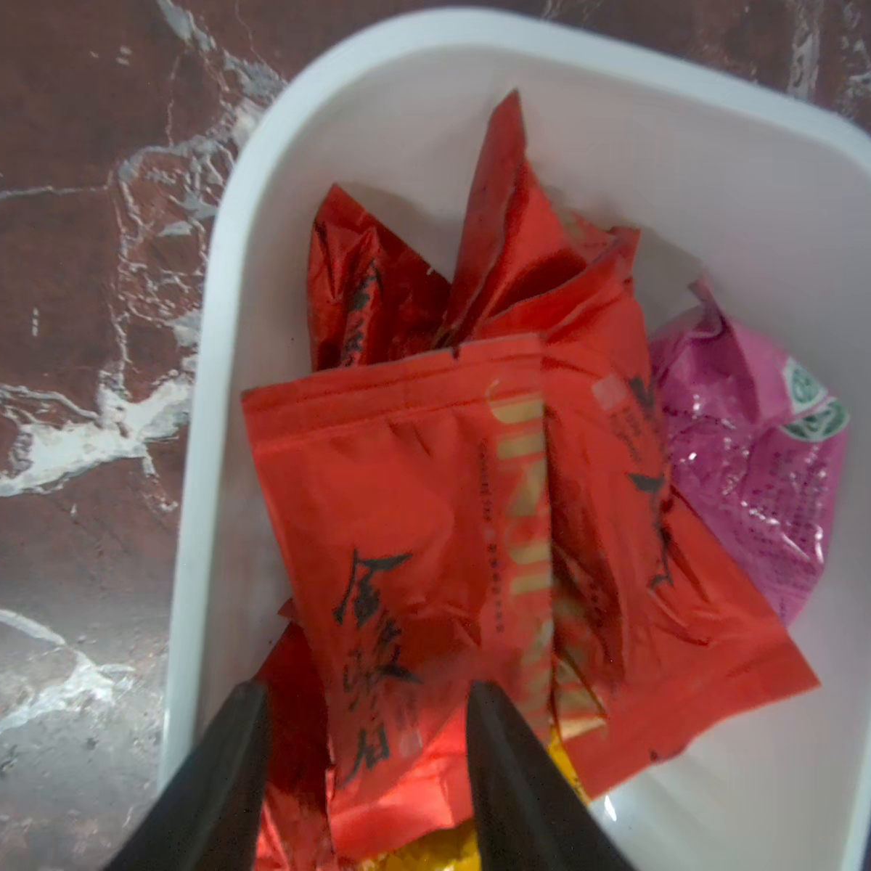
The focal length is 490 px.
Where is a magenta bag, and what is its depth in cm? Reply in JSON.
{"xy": [757, 424], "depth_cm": 11.3}
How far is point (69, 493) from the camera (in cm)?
14.1
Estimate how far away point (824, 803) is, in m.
0.122
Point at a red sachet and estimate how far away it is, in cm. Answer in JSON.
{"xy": [399, 458], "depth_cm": 8.8}
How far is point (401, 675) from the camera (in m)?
0.096
